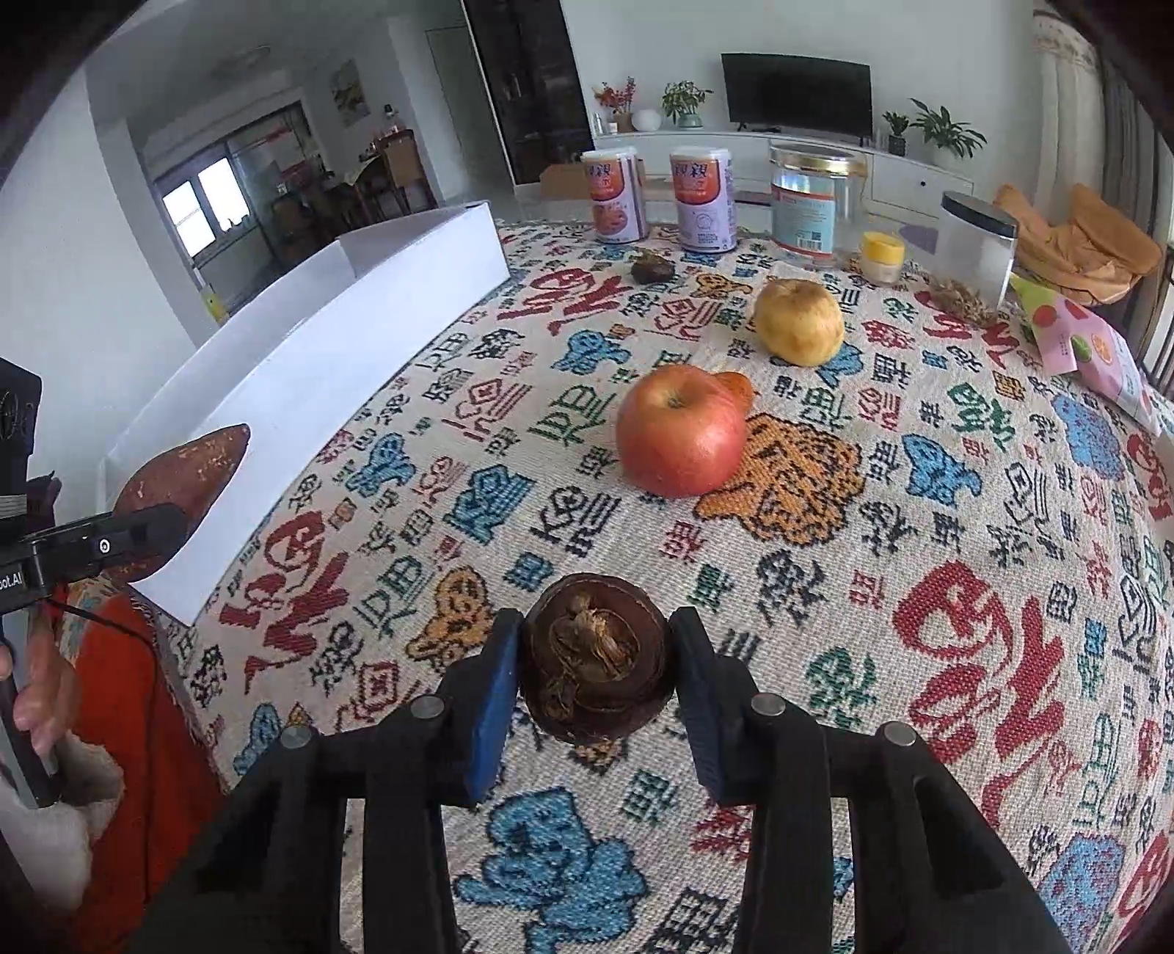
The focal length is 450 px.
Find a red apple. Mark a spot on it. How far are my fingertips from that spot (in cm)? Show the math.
Where the fingertips would meet: at (597, 629), depth ≈ 12.9 cm
Red apple: at (679, 430), depth ≈ 20.0 cm
Forward = object depth - fingertip depth = 20.0 - 12.9 = 7.1 cm
Right of the fingertips ≈ 3.8 cm
Down from the fingertips ≈ -7.0 cm
Total distance = √(forward² + right² + down²) = √(7.1² + 3.8² + (-7.0)²) = 10.7 cm
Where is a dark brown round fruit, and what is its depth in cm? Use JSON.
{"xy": [595, 665], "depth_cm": 9.9}
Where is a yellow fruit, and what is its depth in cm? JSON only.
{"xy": [799, 322], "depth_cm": 25.4}
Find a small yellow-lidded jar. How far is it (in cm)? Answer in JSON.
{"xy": [884, 257], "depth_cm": 32.3}
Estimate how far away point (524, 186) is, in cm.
281.3
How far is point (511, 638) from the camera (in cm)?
10.1
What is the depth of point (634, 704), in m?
0.10
